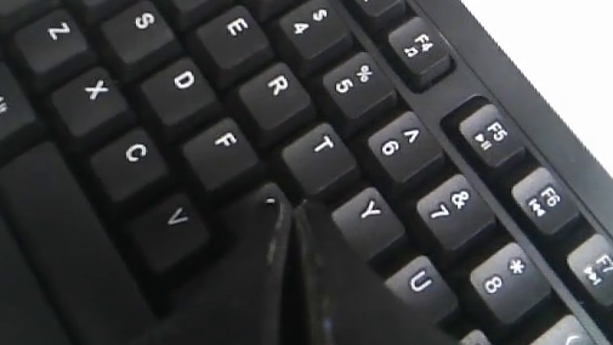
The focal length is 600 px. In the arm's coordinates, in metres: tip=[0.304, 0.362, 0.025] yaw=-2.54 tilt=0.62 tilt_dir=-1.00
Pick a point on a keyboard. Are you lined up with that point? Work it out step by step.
Keyboard: pixel (206, 33)
Where the gripper would land if lowered straight down: (286, 276)
Offset right in the picture ≈ -0.020 m
Offset up in the picture ≈ 0.059 m
Picture right, in the arm's axes = (cos(yaw), sin(yaw)) = (cos(-2.54), sin(-2.54)) = (-0.824, -0.566)
Picture up, in the arm's axes = (-sin(yaw), cos(yaw)) = (0.566, -0.824)
Move = offset right * picture right + offset up * picture up = -0.020 * (-0.824, -0.566) + 0.059 * (0.566, -0.824) = (0.050, -0.037) m
Goal = tip + move = (0.304, 0.362) + (0.050, -0.037) = (0.354, 0.325) m
Distance to move = sqrt(0.050^2 + (-0.037)^2) = 0.062 m
Lined up (within 0.02 m)? 0.062 >= 0.02, so no
